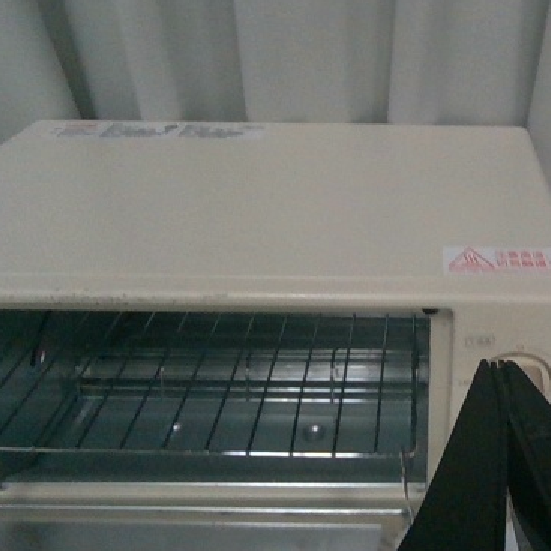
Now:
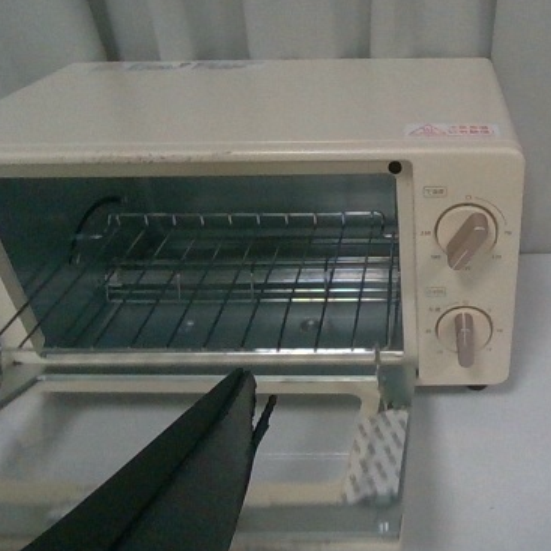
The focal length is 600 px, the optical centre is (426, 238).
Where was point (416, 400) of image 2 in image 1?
hidden
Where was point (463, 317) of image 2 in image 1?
hidden
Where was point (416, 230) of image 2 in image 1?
[453, 378]
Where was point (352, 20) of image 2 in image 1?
[369, 80]
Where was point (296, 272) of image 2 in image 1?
[303, 368]
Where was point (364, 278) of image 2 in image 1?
[382, 377]
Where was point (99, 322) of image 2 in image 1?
[69, 426]
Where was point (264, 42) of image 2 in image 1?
[265, 101]
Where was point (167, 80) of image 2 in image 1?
[149, 154]
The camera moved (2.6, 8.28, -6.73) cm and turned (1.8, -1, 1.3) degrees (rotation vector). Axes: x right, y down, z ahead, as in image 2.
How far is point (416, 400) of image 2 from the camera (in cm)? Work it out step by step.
Same point in image 1: hidden, so can't triangulate
Depth: about 44.9 cm
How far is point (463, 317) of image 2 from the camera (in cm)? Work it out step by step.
Same point in image 1: hidden, so can't triangulate
Depth: about 38.6 cm
